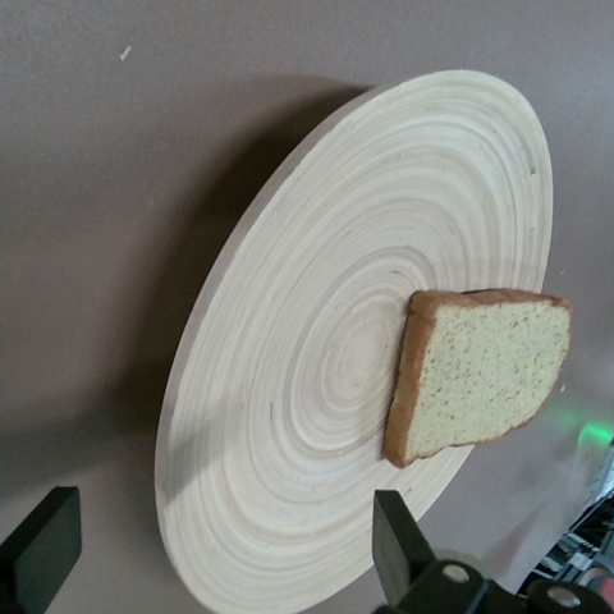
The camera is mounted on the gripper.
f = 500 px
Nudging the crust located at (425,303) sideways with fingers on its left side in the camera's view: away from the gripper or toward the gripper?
away from the gripper

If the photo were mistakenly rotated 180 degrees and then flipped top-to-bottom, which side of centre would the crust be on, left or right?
left

